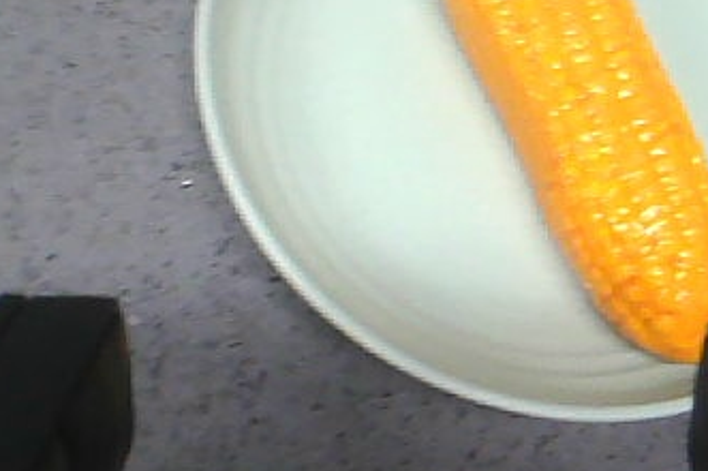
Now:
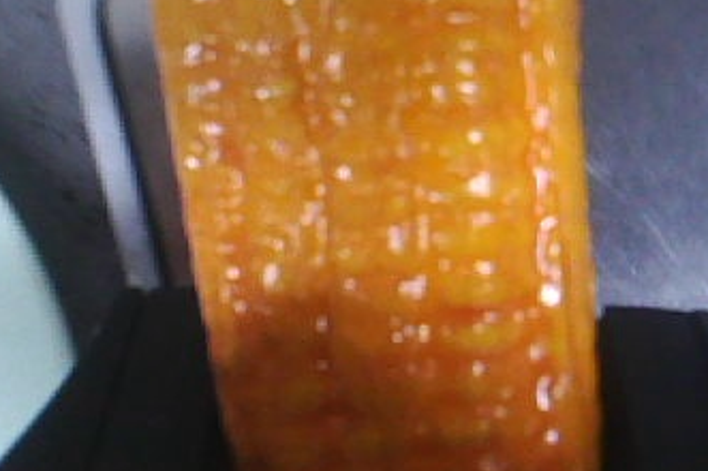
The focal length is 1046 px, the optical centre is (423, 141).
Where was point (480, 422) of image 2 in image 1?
out of view
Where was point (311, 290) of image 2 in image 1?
out of view
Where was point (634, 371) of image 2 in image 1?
on the gripper
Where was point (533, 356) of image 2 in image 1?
out of view
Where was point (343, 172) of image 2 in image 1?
out of view
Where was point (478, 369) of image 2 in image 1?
out of view
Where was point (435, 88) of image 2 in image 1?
out of view
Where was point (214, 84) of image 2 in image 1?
out of view
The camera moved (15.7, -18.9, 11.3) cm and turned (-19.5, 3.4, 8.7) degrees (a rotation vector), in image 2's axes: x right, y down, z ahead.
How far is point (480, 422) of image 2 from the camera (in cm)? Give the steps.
Same point in image 1: out of view, so can't triangulate
Depth by eye ≈ 9.2 cm
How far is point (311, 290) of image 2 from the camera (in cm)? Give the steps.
Same point in image 1: out of view, so can't triangulate
Depth by eye ≈ 9.1 cm
